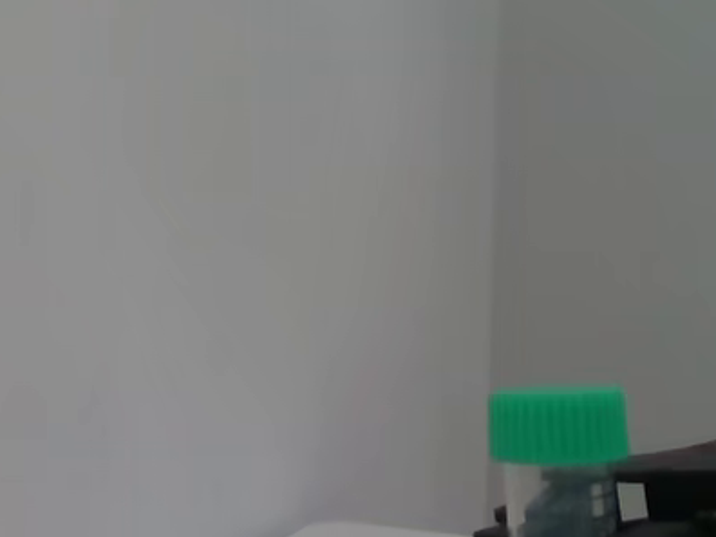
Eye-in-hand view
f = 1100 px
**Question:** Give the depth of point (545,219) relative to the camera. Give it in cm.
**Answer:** around 110.1 cm

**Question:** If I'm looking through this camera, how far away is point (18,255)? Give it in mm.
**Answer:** around 564 mm

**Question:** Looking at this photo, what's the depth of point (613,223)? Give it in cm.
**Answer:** around 106.8 cm

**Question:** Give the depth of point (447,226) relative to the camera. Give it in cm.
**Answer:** around 104.8 cm

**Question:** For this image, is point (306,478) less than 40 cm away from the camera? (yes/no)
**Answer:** no

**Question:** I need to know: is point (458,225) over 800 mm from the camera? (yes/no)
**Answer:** yes

